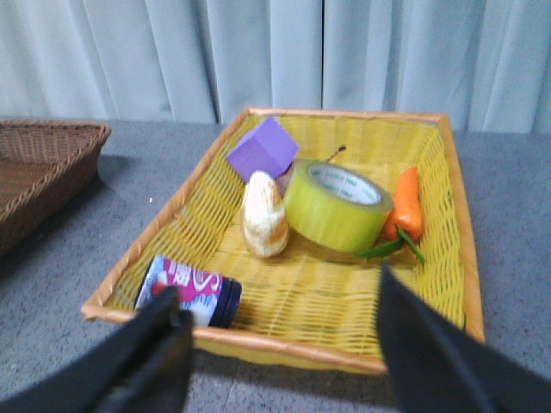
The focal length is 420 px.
Input: If motion from the purple block @ x=267, y=150's position to the carrot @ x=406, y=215's position continued one more equal step, would it end up to the left or right of the carrot?
Output: Right.
Input: Which way, right or left in the camera's view, would the carrot move if kicked on the side turned toward the purple block @ x=267, y=150?
Output: Right.
Input: If objects in the photo were listed from top to bottom, which of the purple block @ x=267, y=150 or the carrot would come earlier?
Output: The purple block.
Input: A scanner reads this picture one horizontal line at a time, beginning with the top line. Which of the purple block @ x=267, y=150 or the carrot does it reach first?
Output: The purple block.
